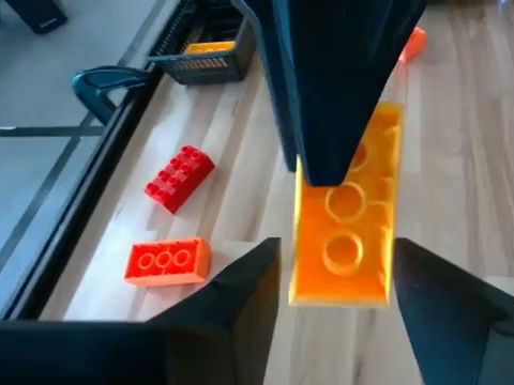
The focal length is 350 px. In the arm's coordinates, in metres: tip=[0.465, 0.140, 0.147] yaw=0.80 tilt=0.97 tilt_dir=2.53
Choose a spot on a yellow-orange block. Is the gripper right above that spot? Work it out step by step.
Yellow-orange block: pixel (344, 213)
Going straight down, the gripper lands at: (341, 255)
Offset right in the picture ≈ 0.004 m
Offset up in the picture ≈ 0.004 m
Picture right, in the arm's axes = (cos(yaw), sin(yaw)) = (cos(0.80), sin(0.80)) = (0.697, 0.717)
Picture up, in the arm's axes = (-sin(yaw), cos(yaw)) = (-0.717, 0.697)
Move = offset right × picture right + offset up × picture up = 0.004 × (0.697, 0.717) + 0.004 × (-0.717, 0.697) = (0.000, 0.006) m
Target = tip + move = (0.465, 0.140) + (0.000, 0.006) = (0.465, 0.146) m
Length of the move = √(0.000² + 0.006²) = 0.006 m
Lined up (within 0.02 m)? 0.006 < 0.02, so yes
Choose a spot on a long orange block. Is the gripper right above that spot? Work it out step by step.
Long orange block: pixel (168, 262)
Going straight down, the gripper lands at: (341, 255)
Offset right in the picture ≈ -0.158 m
Offset up in the picture ≈ 0.067 m, ignoring height (the point only appears below the landing spot because of the viewpoint)
Picture right, in the arm's axes = (cos(yaw), sin(yaw)) = (cos(0.80), sin(0.80)) = (0.697, 0.717)
Picture up, in the arm's axes = (-sin(yaw), cos(yaw)) = (-0.717, 0.697)
Move = offset right × picture right + offset up × picture up = -0.158 × (0.697, 0.717) + 0.067 × (-0.717, 0.697) = (-0.158, -0.067) m
Target = tip + move = (0.465, 0.140) + (-0.158, -0.067) = (0.307, 0.073) m
Length of the move = √((-0.158)² + (-0.067)²) = 0.172 m
Lined up (within 0.02 m)? 0.172 ≥ 0.02, so no
